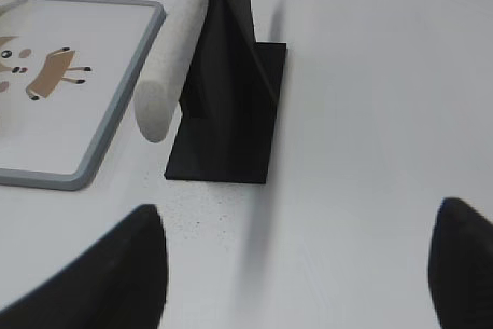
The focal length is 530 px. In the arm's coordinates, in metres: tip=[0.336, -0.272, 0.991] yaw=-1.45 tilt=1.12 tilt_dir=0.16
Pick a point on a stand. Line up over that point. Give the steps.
Stand: at (234, 100)
Where the gripper would land: below the image
Error right in the image ≈ -0.063 m
Error up in the image ≈ 0.234 m
Image right, in the arm's axes = (cos(yaw), sin(yaw)) = (cos(-1.45), sin(-1.45)) = (0.121, -0.993)
Image up, in the arm's axes = (-sin(yaw), cos(yaw)) = (0.993, 0.121)
Move = error right × image right + error up × image up = -0.063 × (0.121, -0.993) + 0.234 × (0.993, 0.121) = (0.225, 0.091) m
Goal = tip + move = (0.336, -0.272) + (0.225, 0.091) = (0.561, -0.181) m
Length of the move = √(0.225² + 0.091²) = 0.243 m
Lined up before the move (within 0.02 m)? 0.243 ≥ 0.02, so no
